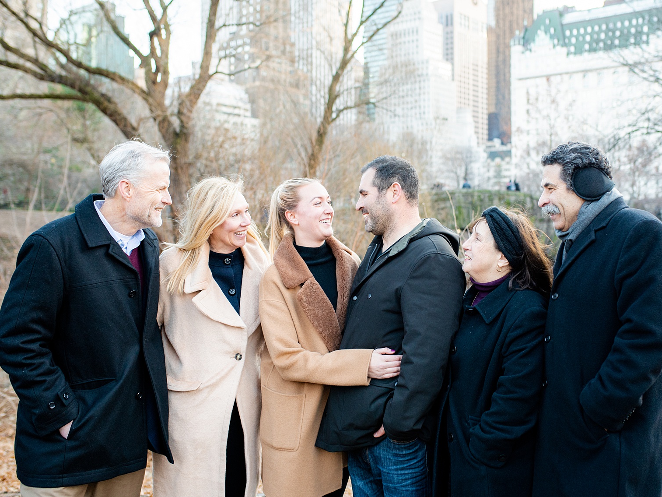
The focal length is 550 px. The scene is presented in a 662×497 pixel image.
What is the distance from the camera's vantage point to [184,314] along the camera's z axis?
2870 mm

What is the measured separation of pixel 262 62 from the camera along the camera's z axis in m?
10.8

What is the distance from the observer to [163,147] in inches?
381

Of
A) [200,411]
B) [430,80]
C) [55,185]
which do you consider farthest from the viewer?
[430,80]

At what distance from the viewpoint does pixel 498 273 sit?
245 centimetres

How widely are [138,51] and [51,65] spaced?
4.58 metres

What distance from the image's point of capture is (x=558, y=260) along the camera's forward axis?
2372 mm

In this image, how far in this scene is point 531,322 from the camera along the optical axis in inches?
88.8

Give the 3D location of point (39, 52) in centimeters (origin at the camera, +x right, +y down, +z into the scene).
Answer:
(-629, -423, 1205)

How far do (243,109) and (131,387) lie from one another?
1144 centimetres

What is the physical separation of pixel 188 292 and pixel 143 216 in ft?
1.42

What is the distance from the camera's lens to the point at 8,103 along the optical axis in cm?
1751

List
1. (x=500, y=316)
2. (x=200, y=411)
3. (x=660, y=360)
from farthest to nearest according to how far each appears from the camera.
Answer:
(x=200, y=411)
(x=500, y=316)
(x=660, y=360)

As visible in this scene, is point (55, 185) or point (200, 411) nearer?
point (200, 411)

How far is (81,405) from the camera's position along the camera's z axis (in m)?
2.44

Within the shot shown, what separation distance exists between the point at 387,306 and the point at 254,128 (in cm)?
899

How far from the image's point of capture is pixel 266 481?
276cm

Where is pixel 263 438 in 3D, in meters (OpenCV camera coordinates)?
(-0.34, 0.95, 2.78)

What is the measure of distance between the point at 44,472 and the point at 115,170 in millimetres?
1350

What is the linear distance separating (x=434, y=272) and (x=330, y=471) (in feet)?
3.81

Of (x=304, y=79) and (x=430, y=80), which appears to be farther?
(x=430, y=80)

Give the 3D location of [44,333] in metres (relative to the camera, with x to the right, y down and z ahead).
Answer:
(-1.22, 0.36, 2.38)

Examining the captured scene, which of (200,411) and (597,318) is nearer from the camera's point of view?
(597,318)
